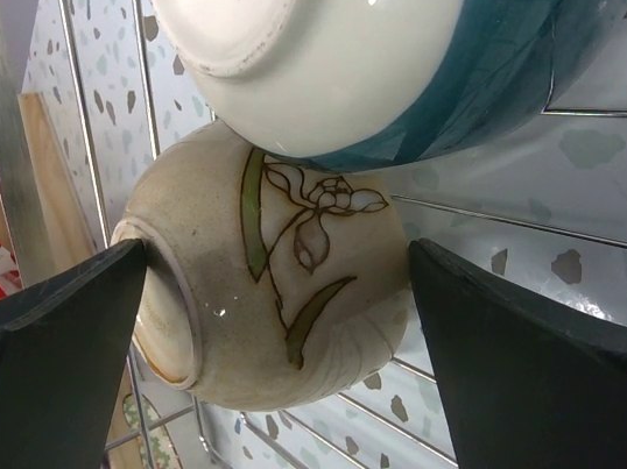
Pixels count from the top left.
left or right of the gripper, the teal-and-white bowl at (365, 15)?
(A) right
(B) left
A
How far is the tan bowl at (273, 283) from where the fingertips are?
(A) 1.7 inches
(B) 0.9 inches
B
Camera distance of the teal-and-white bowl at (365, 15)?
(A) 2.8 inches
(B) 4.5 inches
A
